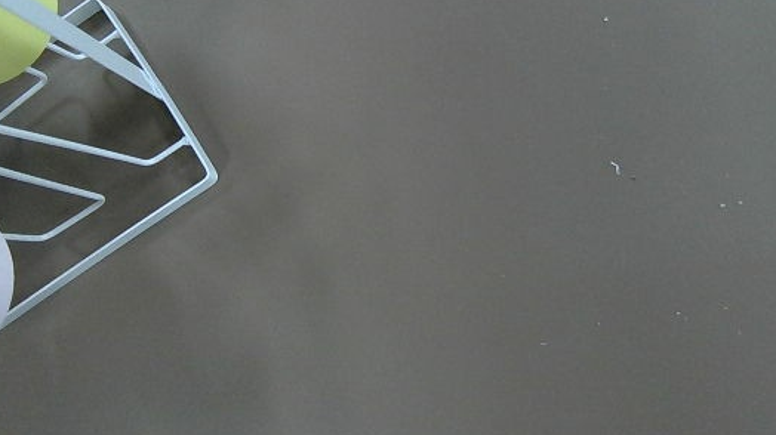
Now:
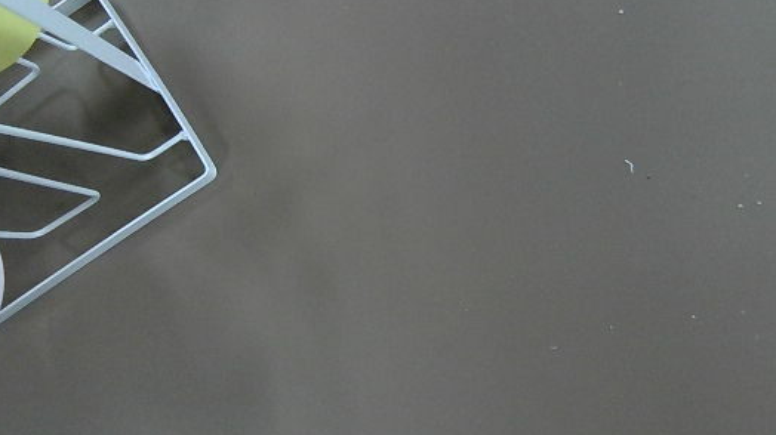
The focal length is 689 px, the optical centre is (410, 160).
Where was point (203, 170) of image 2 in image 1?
[204, 175]
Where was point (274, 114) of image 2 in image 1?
[273, 120]
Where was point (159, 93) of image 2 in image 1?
[162, 101]
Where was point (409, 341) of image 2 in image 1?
[404, 337]
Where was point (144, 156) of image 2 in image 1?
[147, 160]
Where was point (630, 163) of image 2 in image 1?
[615, 165]
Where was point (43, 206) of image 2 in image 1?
[51, 209]
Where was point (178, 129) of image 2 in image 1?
[180, 135]
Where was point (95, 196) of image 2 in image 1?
[101, 199]
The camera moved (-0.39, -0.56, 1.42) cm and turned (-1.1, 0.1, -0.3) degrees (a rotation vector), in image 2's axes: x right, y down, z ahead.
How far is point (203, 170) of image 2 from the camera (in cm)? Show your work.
Same point in image 1: (204, 175)
Lens distortion: small
Corrected for the turn = (204, 175) rotated by (1.1, -0.1, 0.3) degrees = (203, 161)
Parallax in y = 161 − 170 = -9 px, too small to triangulate
Depth ≈ 38.4 cm
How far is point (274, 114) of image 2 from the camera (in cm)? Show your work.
Same point in image 1: (273, 120)
Lens distortion: small
Corrected for the turn = (273, 120) rotated by (1.1, -0.1, 0.3) degrees = (272, 106)
Parallax in y = 106 − 114 = -8 px, too small to triangulate
Depth ≈ 38.9 cm
